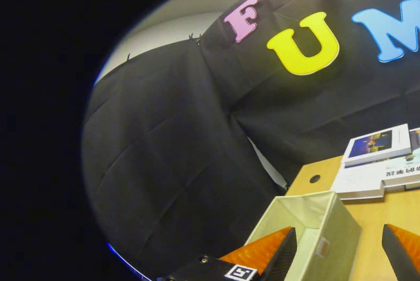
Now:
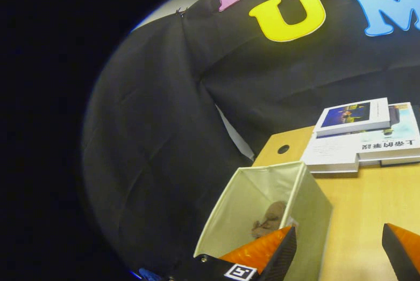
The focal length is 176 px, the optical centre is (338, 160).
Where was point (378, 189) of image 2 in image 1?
[404, 211]
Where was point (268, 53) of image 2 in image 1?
[292, 86]
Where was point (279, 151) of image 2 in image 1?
[311, 180]
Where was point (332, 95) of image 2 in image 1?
[355, 125]
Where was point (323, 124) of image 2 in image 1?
[350, 154]
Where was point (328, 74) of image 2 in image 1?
[351, 104]
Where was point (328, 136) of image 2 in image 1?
[356, 165]
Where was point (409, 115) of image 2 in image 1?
out of view
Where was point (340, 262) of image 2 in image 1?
[366, 276]
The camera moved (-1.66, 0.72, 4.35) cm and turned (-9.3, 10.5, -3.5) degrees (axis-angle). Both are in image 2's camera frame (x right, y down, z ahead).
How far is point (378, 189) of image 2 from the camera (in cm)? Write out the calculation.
Same point in image 1: (404, 211)
Lens distortion: too large to triangulate
Depth by eye ~ 41.2 cm
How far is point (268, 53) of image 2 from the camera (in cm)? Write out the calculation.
Same point in image 1: (292, 86)
Lens distortion: too large to triangulate
Depth by eye ~ 60.7 cm
